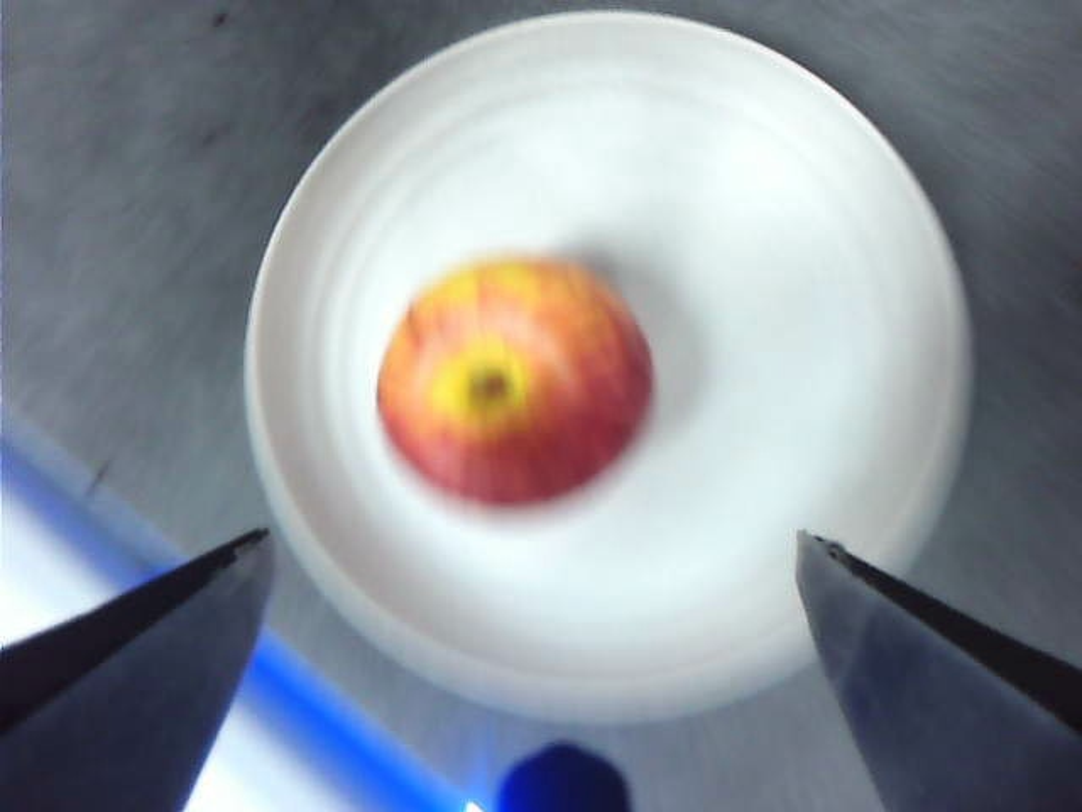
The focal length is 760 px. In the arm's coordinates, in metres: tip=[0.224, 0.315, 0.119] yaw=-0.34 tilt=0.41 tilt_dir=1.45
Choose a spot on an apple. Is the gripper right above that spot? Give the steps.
Apple: pixel (516, 373)
Going straight down, the gripper lands at: (583, 497)
Offset right in the image ≈ -0.012 m
Offset up in the image ≈ 0.035 m
Image right, in the arm's axes = (cos(yaw), sin(yaw)) = (cos(-0.34), sin(-0.34)) = (0.943, -0.333)
Image up, in the arm's axes = (-sin(yaw), cos(yaw)) = (0.333, 0.943)
Move = offset right · image right + offset up · image up = -0.012 · (0.943, -0.333) + 0.035 · (0.333, 0.943) = (0.000, 0.037) m
New position = tip + move = (0.224, 0.315) + (0.000, 0.037) = (0.224, 0.352) m
Length of the move = √(0.000² + 0.037²) = 0.037 m
Lined up (within 0.02 m)? 0.037 ≥ 0.02, so no
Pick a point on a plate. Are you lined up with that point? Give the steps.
Plate: pixel (648, 148)
Going straight down, the gripper lands at: (583, 497)
Offset right in the image ≈ 0.019 m
Offset up in the image ≈ 0.108 m
Image right, in the arm's axes = (cos(yaw), sin(yaw)) = (cos(-0.34), sin(-0.34)) = (0.943, -0.333)
Image up, in the arm's axes = (-sin(yaw), cos(yaw)) = (0.333, 0.943)
Move = offset right · image right + offset up · image up = 0.019 · (0.943, -0.333) + 0.108 · (0.333, 0.943) = (0.054, 0.096) m
New position = tip + move = (0.224, 0.315) + (0.054, 0.096) = (0.278, 0.411) m
Length of the move = √(0.054² + 0.096²) = 0.110 m
Lined up (within 0.02 m)? 0.110 ≥ 0.02, so no
